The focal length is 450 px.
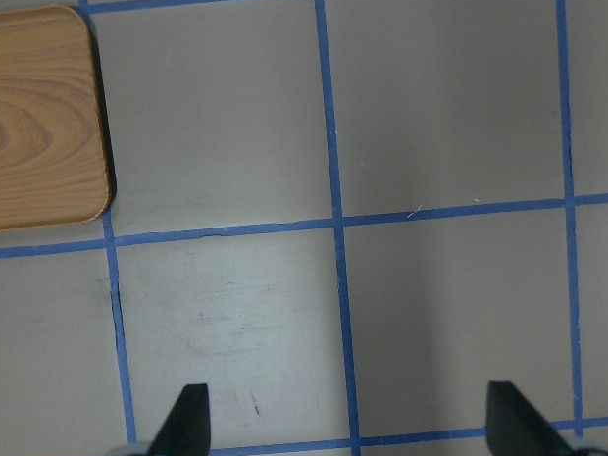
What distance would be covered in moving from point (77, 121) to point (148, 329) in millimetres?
230

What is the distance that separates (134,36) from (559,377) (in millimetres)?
572

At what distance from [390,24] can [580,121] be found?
0.719 ft

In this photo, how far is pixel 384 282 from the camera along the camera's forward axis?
48.0 cm

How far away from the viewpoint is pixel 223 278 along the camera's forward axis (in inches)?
19.05

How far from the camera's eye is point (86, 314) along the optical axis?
0.489 m

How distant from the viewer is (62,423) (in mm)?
497

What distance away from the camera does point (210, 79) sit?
0.471 meters

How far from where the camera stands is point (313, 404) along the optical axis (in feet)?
1.608

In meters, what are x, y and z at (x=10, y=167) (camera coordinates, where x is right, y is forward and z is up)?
(-0.307, 0.479, 0.064)

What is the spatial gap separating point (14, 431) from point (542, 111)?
2.172ft

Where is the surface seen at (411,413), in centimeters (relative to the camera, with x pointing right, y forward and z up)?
(11.6, 48.8, -20.0)

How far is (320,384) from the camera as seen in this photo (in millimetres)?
489

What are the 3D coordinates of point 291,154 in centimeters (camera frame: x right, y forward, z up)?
(-1.3, 47.4, 7.7)

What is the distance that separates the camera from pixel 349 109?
0.470 meters

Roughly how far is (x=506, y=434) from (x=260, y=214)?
0.372 m

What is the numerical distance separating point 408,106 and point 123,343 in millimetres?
393

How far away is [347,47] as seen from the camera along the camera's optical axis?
18.35 inches
